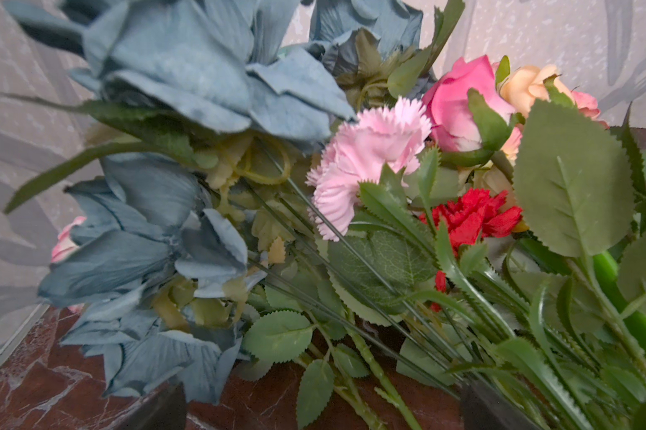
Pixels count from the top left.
Operator check: the pink carnation at [374, 142] left or right of TCP?
(1) right
(2) left
Answer: (1) right
Left or right of the gripper: the red flower at [472, 216]?
(1) right
(2) left
Answer: (1) right
For the gripper to line up with the red flower at [472, 216], what vertical move in the gripper's own frame is needed?
(1) down 3.5 cm
(2) up 3.5 cm
Answer: (2) up 3.5 cm
how much up/down does the arm need to go, in the gripper frame, to face the pink carnation at [374, 142] straight on
(1) down 6.8 cm
(2) up 6.8 cm
Answer: (2) up 6.8 cm
